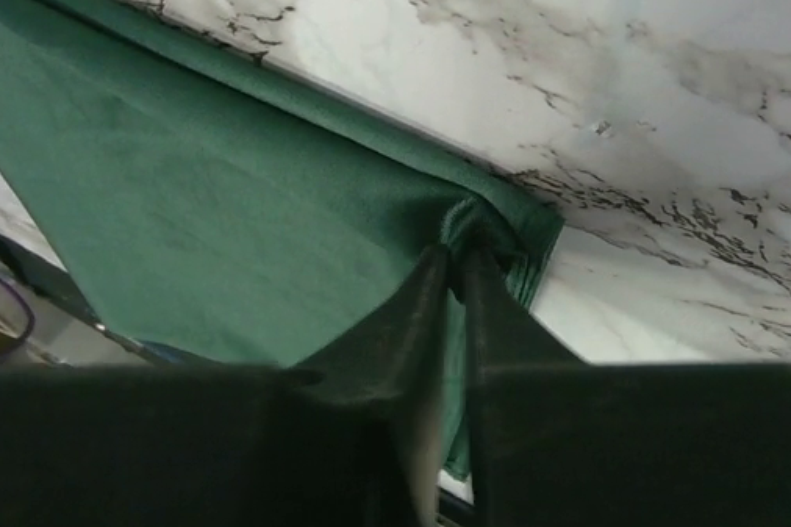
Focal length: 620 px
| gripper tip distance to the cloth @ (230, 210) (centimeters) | 10.8 |
